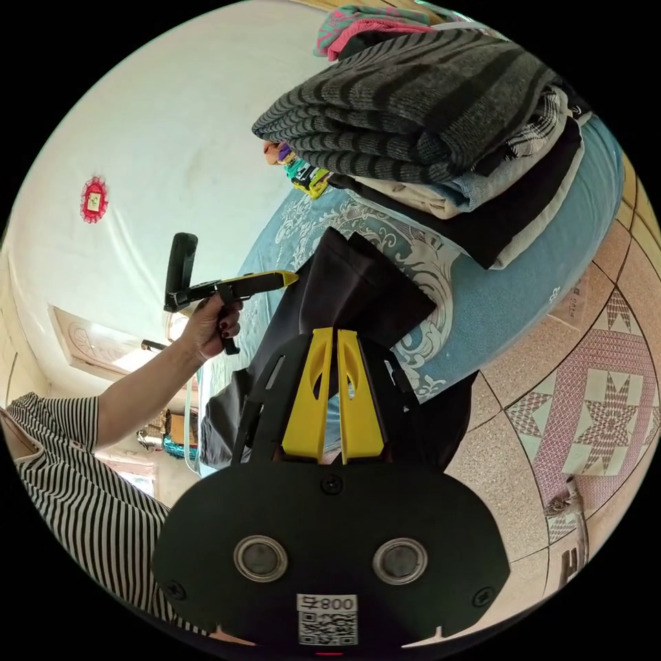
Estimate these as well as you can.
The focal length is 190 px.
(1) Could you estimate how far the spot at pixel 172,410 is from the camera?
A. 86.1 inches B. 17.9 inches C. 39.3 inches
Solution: A
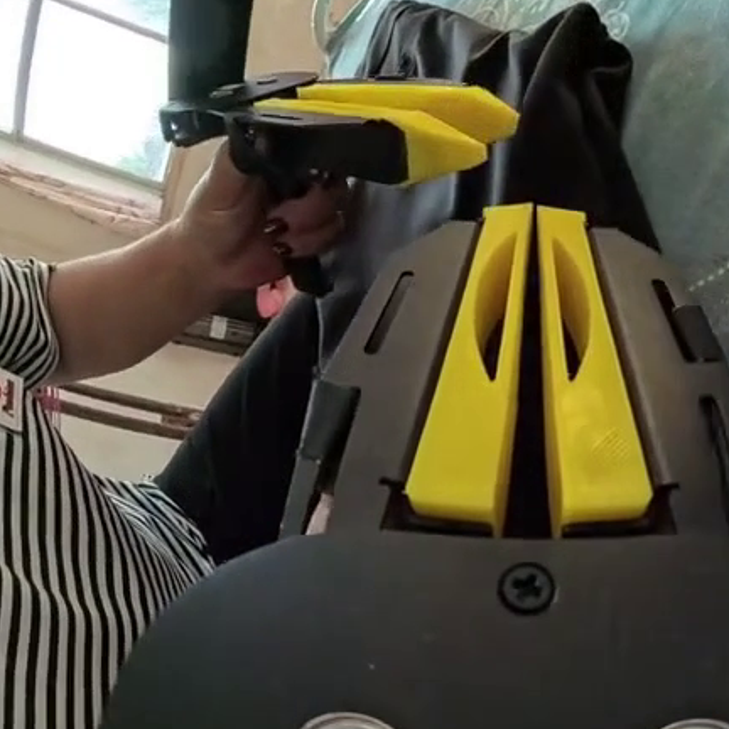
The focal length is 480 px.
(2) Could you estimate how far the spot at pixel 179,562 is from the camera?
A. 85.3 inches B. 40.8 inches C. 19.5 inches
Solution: C
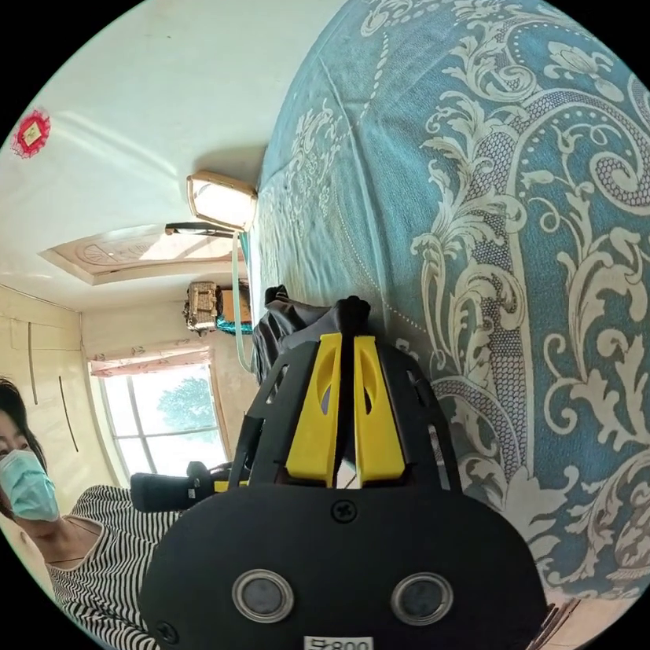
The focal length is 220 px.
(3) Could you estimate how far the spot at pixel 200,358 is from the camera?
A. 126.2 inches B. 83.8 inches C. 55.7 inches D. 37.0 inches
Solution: A
